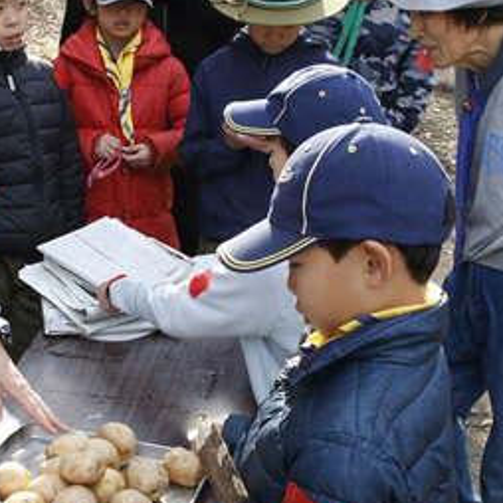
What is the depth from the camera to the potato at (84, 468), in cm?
181.1
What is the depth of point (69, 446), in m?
1.928
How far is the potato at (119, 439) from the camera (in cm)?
198.1
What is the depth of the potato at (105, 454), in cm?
190.4
